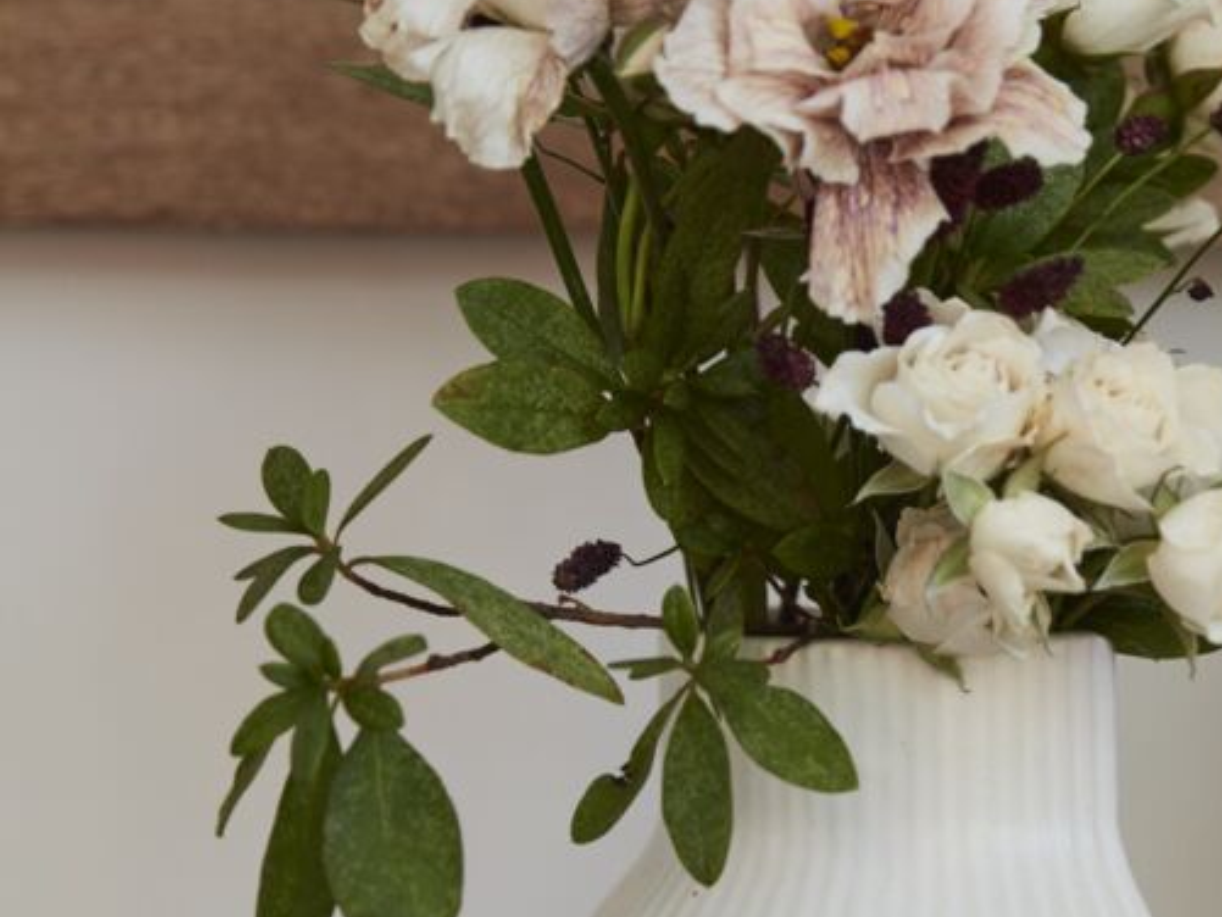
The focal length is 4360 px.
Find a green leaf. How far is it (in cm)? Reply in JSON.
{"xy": [513, 625], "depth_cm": 94.5}
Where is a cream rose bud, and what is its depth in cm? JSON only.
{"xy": [942, 393], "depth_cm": 92.6}
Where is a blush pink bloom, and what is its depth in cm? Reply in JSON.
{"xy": [864, 54], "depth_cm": 90.7}
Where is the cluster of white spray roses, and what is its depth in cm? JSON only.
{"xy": [1081, 488], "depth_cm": 95.2}
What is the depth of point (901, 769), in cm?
100.4
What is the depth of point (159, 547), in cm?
130.9
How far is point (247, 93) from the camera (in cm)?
126.1
